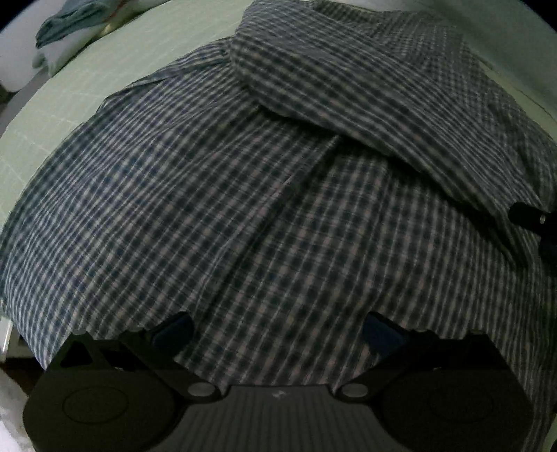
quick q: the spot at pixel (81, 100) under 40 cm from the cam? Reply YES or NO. YES
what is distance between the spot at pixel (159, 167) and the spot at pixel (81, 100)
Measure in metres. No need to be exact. Estimated: 0.22 m.
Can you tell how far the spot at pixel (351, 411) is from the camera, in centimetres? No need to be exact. The depth is 5 cm.
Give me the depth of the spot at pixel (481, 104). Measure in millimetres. Looks like 222 mm.
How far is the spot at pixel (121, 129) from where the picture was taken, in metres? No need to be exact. It's 0.20 m away.
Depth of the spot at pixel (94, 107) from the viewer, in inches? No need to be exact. It's roughly 8 in from the lens.
